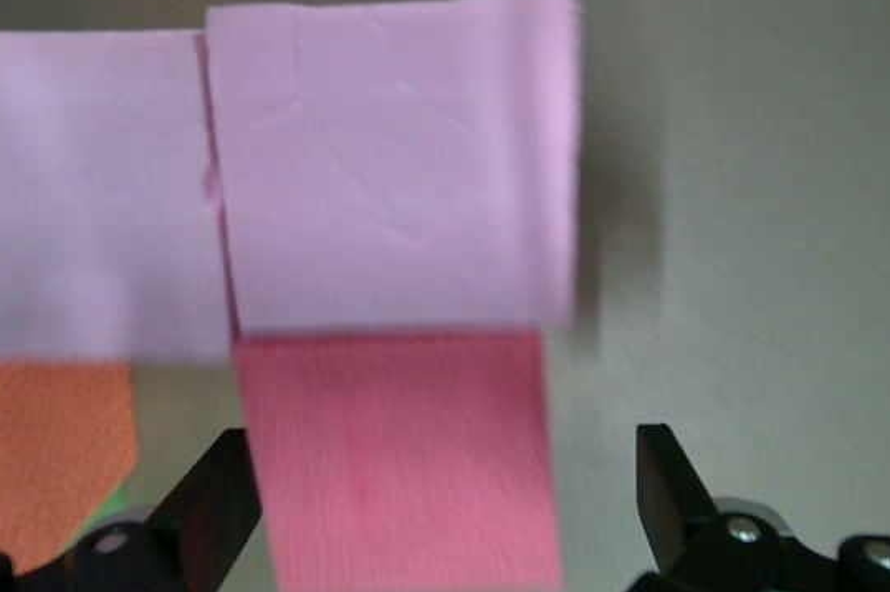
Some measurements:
Q1. Working leftmost-first in the camera view, which should be grasped before the other, the orange block at (48, 445) or the pink block at (401, 450)?
A1. The orange block

Q2. If a tool sweeps the pink block at (401, 450) leftward in the camera image, does the pink block at (401, 450) get closer to the orange block at (48, 445)?
A2. Yes

